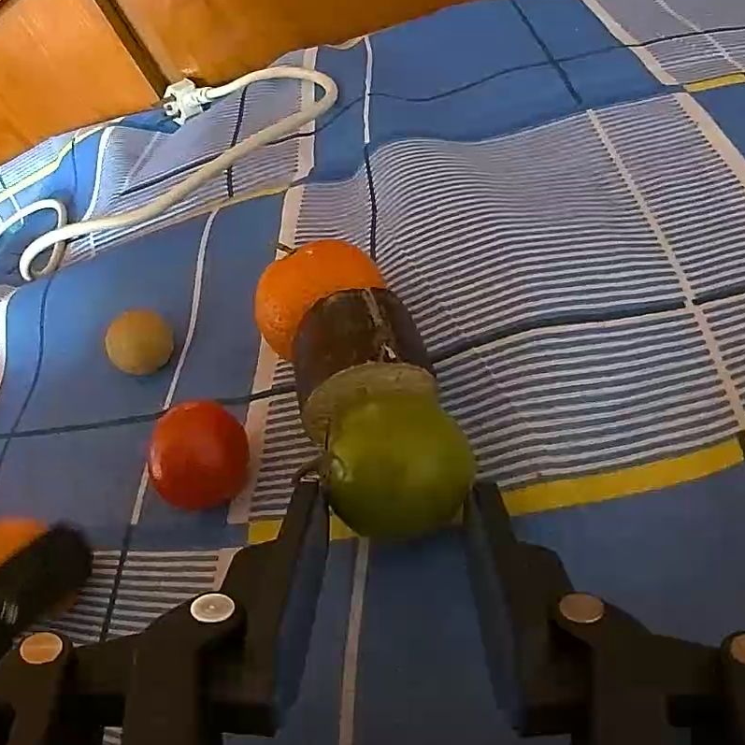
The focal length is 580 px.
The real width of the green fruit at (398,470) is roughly 3cm.
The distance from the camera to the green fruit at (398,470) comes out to 11cm.
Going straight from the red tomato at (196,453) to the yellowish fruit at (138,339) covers 7cm.
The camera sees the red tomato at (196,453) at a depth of 14cm.
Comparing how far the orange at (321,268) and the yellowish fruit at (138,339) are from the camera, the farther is the yellowish fruit.
